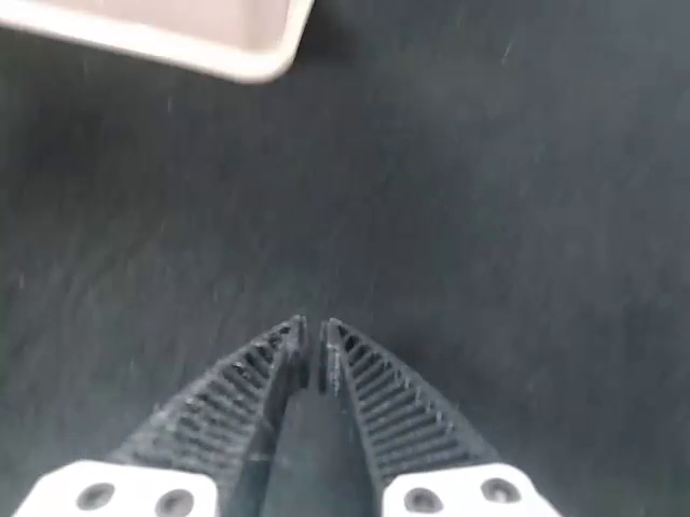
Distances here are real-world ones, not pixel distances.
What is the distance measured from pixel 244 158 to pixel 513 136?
10.4 cm

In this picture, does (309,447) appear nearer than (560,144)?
Yes

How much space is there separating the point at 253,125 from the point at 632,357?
0.519 ft

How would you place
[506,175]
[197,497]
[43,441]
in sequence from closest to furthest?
[197,497]
[43,441]
[506,175]

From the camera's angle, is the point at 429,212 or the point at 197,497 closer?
the point at 197,497

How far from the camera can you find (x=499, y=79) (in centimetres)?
20.0

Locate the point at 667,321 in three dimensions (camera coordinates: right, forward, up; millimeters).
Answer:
(116, 173, -25)

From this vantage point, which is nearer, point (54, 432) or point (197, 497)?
point (197, 497)

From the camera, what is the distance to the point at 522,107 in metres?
0.196

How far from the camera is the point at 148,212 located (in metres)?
0.172

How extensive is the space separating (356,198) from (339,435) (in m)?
0.082

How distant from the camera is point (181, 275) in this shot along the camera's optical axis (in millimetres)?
166

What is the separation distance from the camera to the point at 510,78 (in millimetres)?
200

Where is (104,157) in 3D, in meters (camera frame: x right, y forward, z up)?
(-0.084, 0.177, 0.034)

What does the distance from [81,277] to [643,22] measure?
0.250 metres

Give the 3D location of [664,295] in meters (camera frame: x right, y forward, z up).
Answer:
(0.117, 0.176, -0.016)

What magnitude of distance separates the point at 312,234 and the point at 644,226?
124mm

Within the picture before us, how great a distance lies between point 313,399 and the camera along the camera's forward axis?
0.489ft

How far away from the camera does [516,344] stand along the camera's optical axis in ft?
0.549

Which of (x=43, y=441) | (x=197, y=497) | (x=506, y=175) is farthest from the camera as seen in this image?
(x=506, y=175)

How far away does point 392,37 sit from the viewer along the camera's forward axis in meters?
0.203

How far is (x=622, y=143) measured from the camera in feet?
0.635

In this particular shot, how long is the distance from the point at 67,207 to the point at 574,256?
0.592ft
